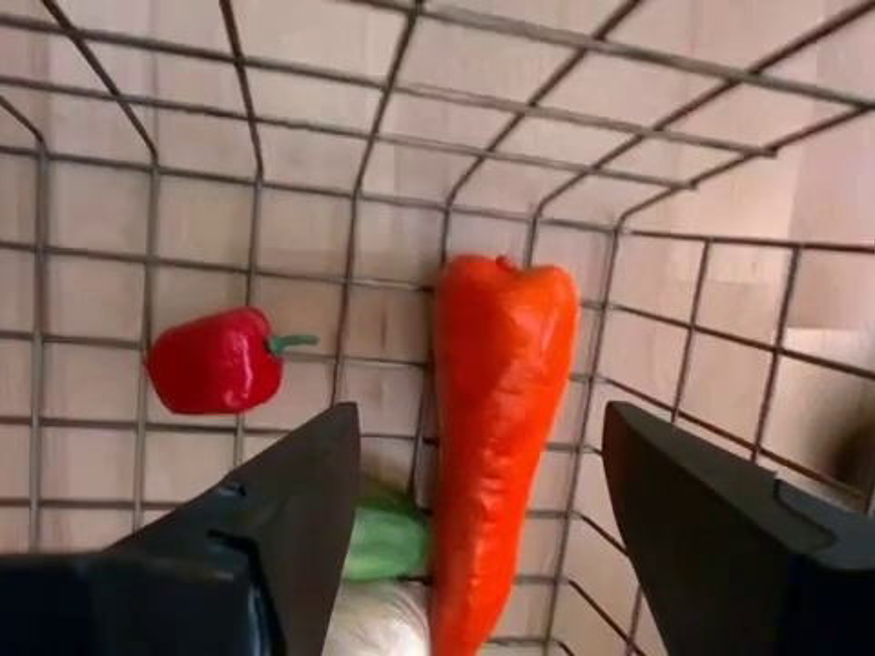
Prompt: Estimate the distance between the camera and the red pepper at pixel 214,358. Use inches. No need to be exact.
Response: 6 inches

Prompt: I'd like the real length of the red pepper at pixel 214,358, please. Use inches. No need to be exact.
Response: 2 inches

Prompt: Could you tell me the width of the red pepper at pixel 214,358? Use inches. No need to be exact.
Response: 1 inch

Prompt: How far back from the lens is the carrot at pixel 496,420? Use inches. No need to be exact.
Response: 7 inches

